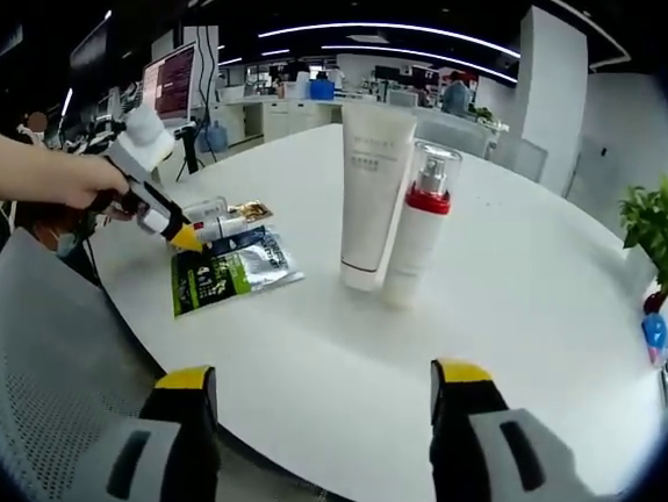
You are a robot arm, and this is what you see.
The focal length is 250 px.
The camera sees the spot at 265,325 at a depth of 8.9 inches.
The straight-line distance between the spot at 375,324 and the spot at 129,148 is 12.6 inches.
The distance between the lens and the spot at 375,324 is 9.3 inches.
